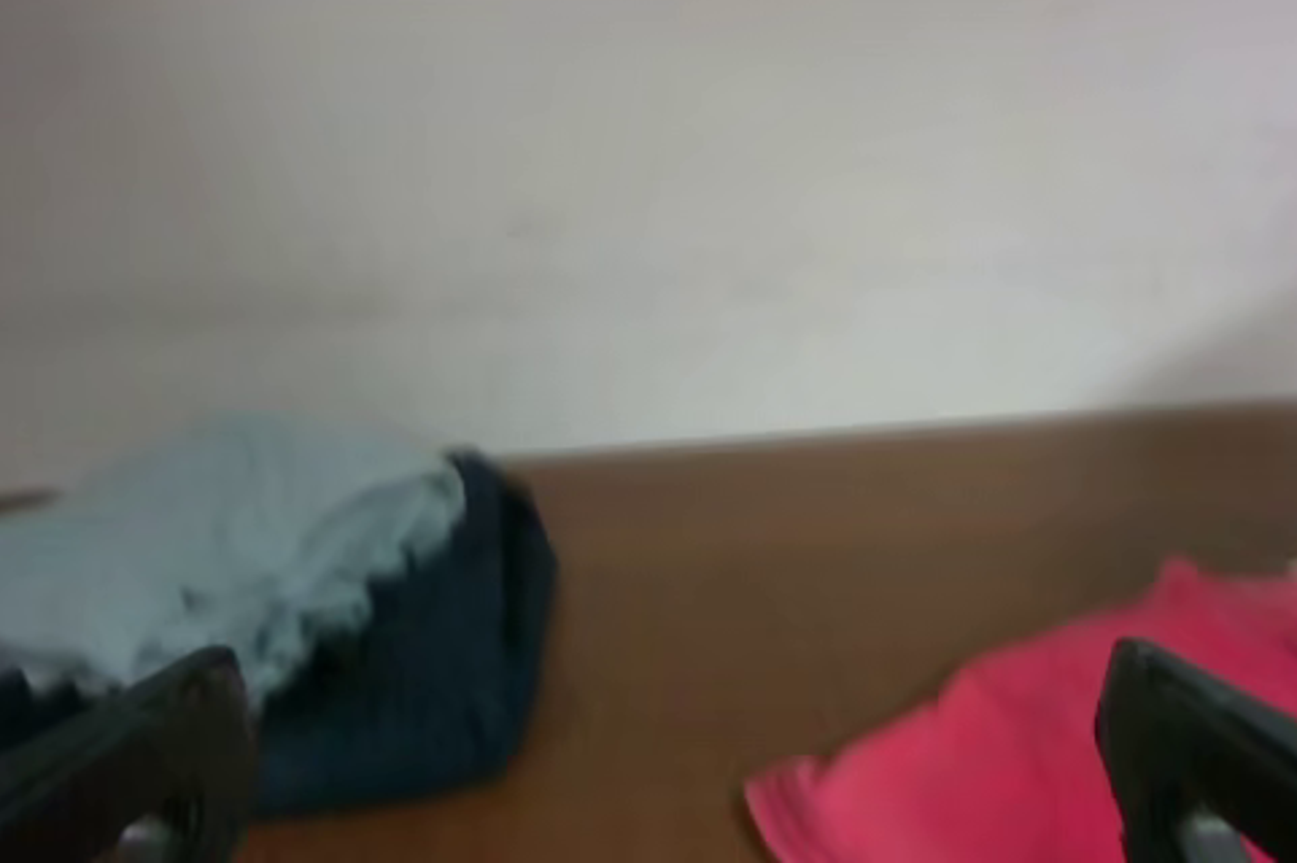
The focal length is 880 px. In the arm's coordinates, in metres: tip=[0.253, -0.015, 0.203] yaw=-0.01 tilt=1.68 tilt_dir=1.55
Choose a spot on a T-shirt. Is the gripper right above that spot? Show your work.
T-shirt: pixel (1001, 729)
Going straight down, the gripper lands: below the image
Error right in the image ≈ 0.122 m
Error up in the image ≈ 0.203 m
Image right, in the arm's axes = (cos(yaw), sin(yaw)) = (cos(-0.01), sin(-0.01)) = (1.000, -0.010)
Image up, in the arm's axes = (-sin(yaw), cos(yaw)) = (0.010, 1.000)
Move = error right * image right + error up * image up = 0.122 * (1.000, -0.010) + 0.203 * (0.010, 1.000) = (0.124, 0.202) m
New position = tip + move = (0.253, -0.015) + (0.124, 0.202) = (0.377, 0.187) m
Distance to move = sqrt(0.124^2 + 0.202^2) = 0.237 m
Lined up (within 0.02 m)? 0.237 >= 0.02, so no
